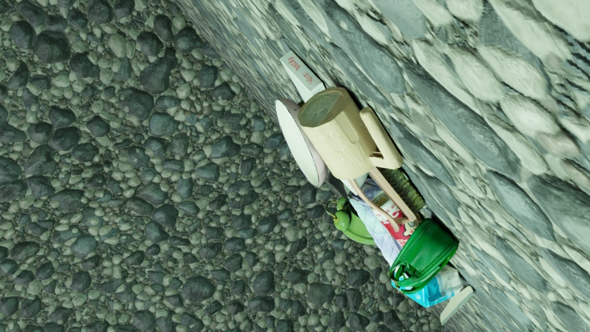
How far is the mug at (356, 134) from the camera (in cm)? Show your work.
Opposite edges: (317, 92), (369, 172)
Physical span parallel to the image plane ≈ 12.9 cm
Span in pixels = √((369 − 317)² + (172 − 92)²) = 95 px
Focal length ≈ 590 px
Distance = focal length × physical span / span in pixels = 590 × 12.9 / 95 = 80.1 cm
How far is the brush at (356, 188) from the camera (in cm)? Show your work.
Opposite edges: (352, 179), (423, 206)
Physical span parallel to the image plane ≈ 11.3 cm
Span in pixels = √((423 − 352)² + (206 − 179)²) = 76 px
Distance = focal length × physical span / span in pixels = 590 × 11.3 / 76 = 87.7 cm
